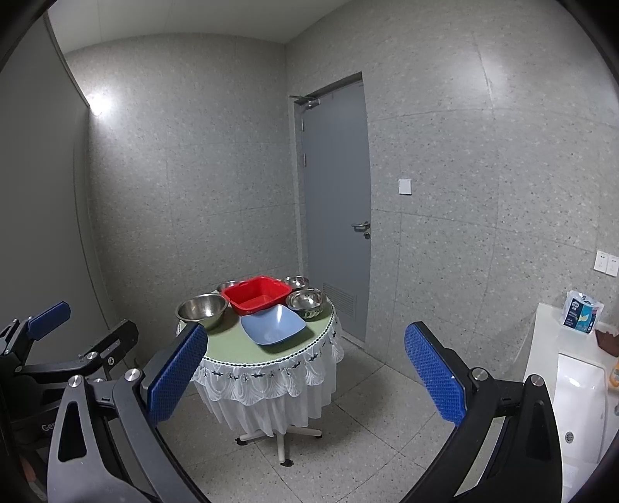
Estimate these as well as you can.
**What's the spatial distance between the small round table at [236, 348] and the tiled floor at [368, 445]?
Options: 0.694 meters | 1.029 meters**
1.029 meters

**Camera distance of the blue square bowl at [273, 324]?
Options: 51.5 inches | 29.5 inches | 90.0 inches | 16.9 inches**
29.5 inches

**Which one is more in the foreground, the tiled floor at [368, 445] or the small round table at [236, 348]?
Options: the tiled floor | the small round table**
the small round table

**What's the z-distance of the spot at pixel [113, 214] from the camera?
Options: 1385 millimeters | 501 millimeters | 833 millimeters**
1385 millimeters

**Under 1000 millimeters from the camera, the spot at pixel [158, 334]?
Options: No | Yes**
No

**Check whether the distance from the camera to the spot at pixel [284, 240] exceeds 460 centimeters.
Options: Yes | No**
No

